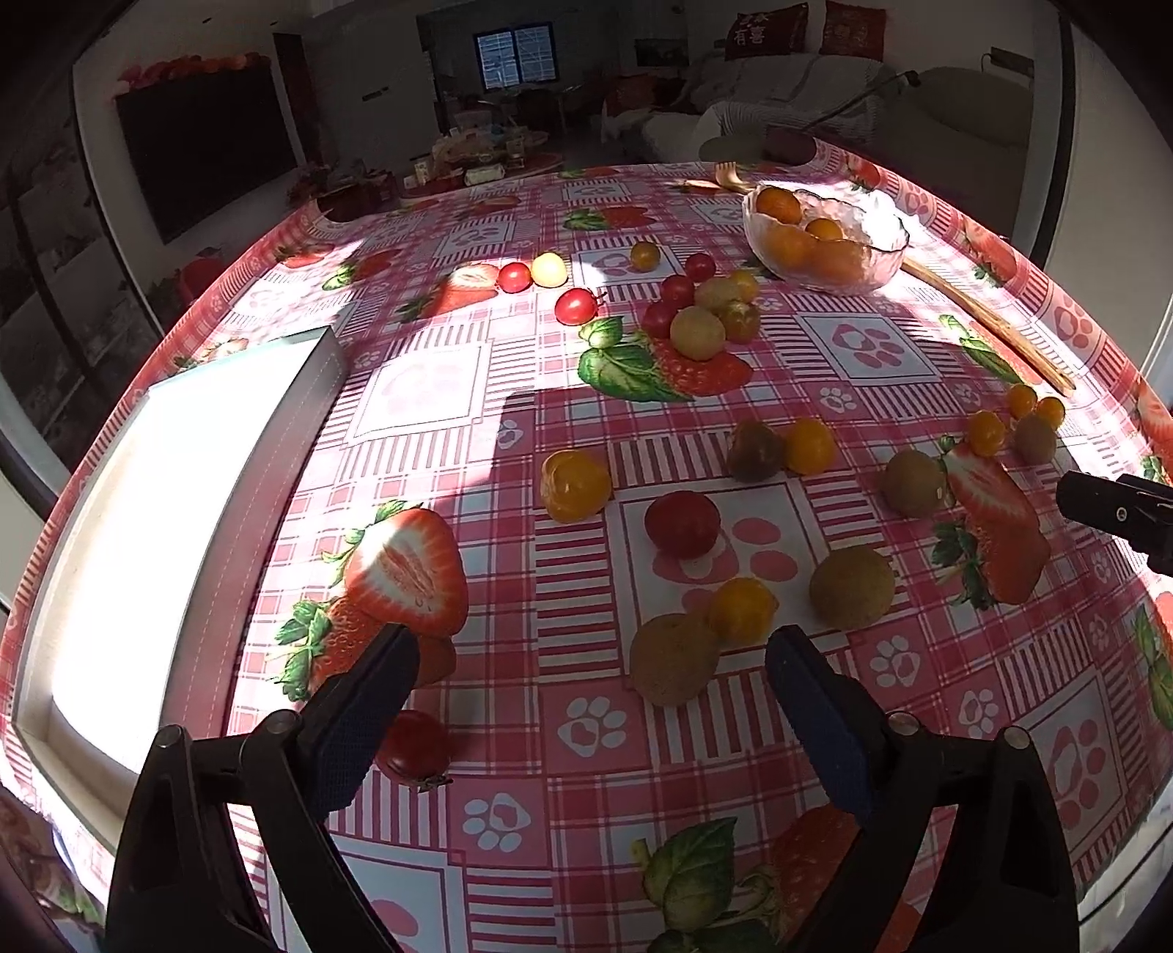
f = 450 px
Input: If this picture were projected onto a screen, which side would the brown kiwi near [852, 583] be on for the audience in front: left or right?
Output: right
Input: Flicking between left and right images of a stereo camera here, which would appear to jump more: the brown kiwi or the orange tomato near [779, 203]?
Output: the brown kiwi
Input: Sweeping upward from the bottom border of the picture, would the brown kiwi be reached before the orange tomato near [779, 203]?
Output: yes
